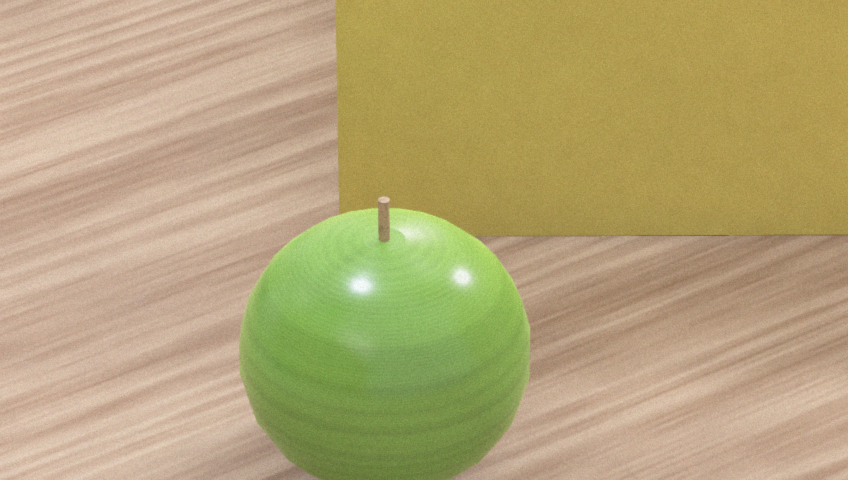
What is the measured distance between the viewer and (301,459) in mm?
724

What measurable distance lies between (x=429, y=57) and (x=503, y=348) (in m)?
0.105

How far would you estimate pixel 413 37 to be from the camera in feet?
2.608

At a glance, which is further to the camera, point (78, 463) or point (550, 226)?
point (550, 226)

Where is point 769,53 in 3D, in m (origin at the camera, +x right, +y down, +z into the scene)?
(0.082, -0.044, 0.798)

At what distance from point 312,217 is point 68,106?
0.275 feet

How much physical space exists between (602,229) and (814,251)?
2.05 inches

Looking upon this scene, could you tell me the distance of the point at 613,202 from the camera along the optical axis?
82.1 centimetres

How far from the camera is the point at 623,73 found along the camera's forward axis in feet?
2.627

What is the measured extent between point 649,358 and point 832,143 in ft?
0.242

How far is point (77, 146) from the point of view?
86.2cm

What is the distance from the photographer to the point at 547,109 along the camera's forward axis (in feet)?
2.645

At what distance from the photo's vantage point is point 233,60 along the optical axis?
0.898 meters

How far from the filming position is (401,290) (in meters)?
0.710

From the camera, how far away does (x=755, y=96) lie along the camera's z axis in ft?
2.640

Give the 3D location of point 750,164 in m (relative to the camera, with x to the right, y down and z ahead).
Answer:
(0.079, -0.018, 0.815)

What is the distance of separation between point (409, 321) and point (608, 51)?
119mm

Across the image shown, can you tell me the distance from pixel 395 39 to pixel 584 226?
7.1 cm

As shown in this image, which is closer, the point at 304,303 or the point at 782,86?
the point at 304,303

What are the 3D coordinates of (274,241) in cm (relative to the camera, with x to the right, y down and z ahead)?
(-3.7, 0.0, 82.6)
